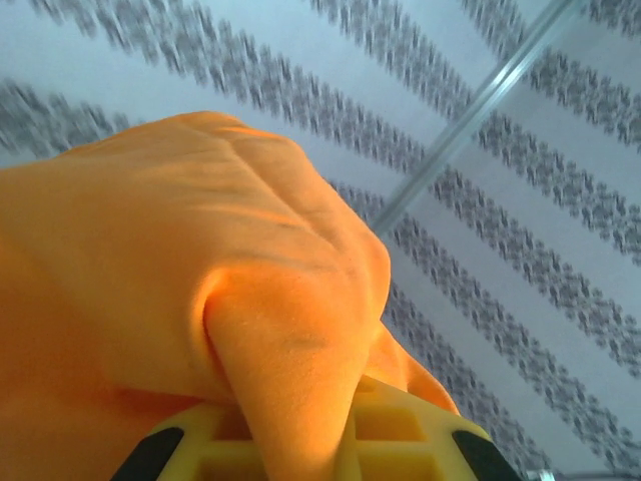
Q: Can you tell if the surface at (637, 208) is closer to the camera than the surface at (326, 84)?
A: No
Q: If you measured from the camera, how much farther would the surface at (297, 67) be than the surface at (164, 95) in mm?
A: Approx. 75 mm
Q: Pick the nearer of the surface at (184, 91) and the surface at (462, 112).
A: The surface at (184, 91)
Q: distance from camera to the surface at (324, 155) in mm?
A: Approx. 650 mm
Q: Using depth, how far is the surface at (164, 95) from the surface at (324, 155) in mm?
A: Approx. 288 mm
